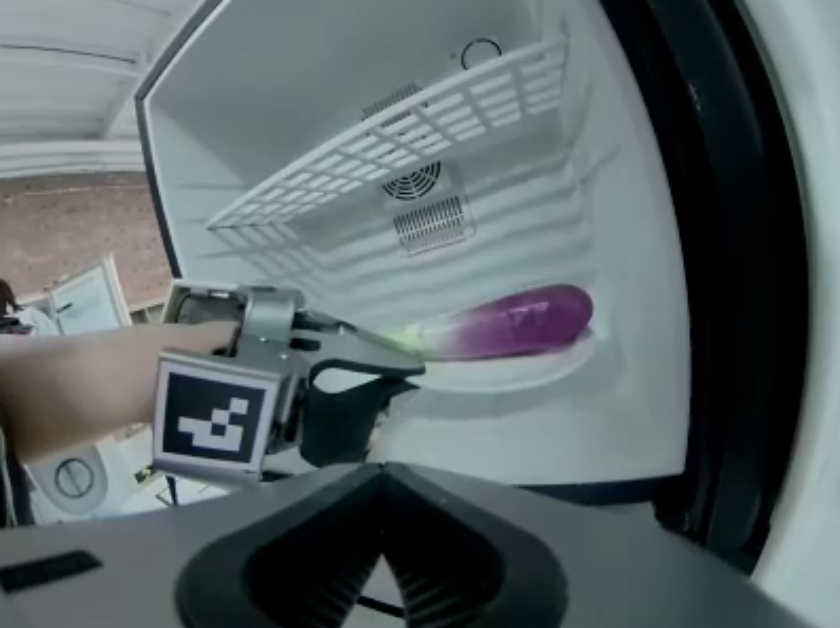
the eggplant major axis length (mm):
151
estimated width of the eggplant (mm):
44
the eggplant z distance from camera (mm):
232
